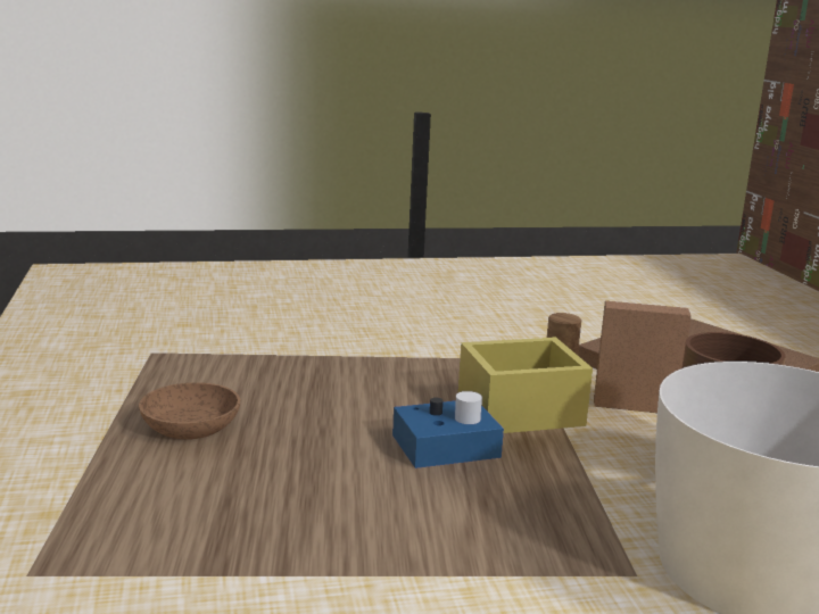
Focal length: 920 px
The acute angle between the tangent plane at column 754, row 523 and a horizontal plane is 84 deg.
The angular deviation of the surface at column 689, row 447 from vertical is 2 deg.
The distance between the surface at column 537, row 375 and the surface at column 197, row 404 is 0.311 metres.
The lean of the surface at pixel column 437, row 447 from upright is 0 deg.
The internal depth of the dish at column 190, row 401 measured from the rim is 0.019 metres.
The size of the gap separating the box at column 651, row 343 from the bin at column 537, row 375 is 0.027 metres.
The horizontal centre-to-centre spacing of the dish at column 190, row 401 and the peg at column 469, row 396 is 0.243 metres.
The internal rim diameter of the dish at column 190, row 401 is 0.082 metres.
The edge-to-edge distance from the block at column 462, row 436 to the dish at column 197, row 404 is 0.135 metres.
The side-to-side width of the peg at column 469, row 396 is 0.022 metres.
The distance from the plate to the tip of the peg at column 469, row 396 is 0.021 metres.
